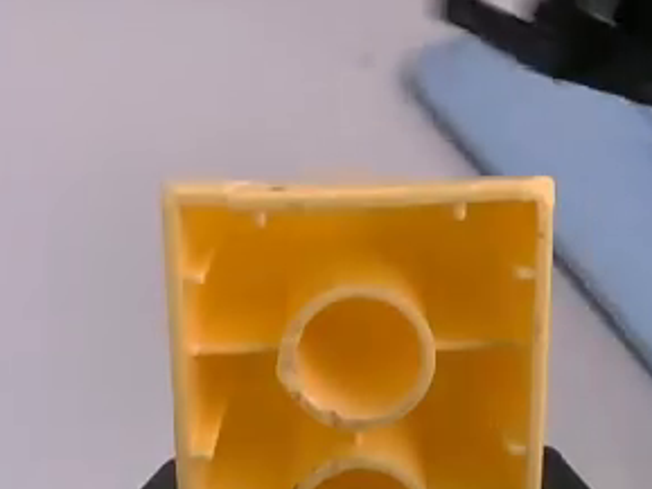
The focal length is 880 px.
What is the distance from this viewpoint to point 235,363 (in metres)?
0.081

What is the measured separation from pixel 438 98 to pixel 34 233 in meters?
0.330

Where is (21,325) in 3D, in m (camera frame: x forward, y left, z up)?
(0.378, 0.128, -0.034)

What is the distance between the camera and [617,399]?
0.561 meters

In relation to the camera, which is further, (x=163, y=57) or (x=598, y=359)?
(x=598, y=359)

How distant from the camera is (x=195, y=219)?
7.7cm

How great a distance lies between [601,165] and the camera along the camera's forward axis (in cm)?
70.9

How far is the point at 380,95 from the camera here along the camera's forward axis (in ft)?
2.005

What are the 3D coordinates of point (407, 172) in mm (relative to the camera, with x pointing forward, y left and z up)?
(577, -54, 48)

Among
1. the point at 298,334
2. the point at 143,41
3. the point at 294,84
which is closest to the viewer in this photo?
the point at 298,334

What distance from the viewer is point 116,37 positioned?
1.658ft

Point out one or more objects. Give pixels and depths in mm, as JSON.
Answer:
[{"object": "yellow-orange block", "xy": [359, 433], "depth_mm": 82}]

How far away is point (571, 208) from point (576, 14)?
0.421m

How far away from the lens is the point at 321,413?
78 millimetres

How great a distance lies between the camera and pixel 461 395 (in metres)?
0.081

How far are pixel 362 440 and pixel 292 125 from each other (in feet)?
1.549

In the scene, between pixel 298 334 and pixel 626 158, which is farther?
pixel 626 158

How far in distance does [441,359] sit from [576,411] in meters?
0.483
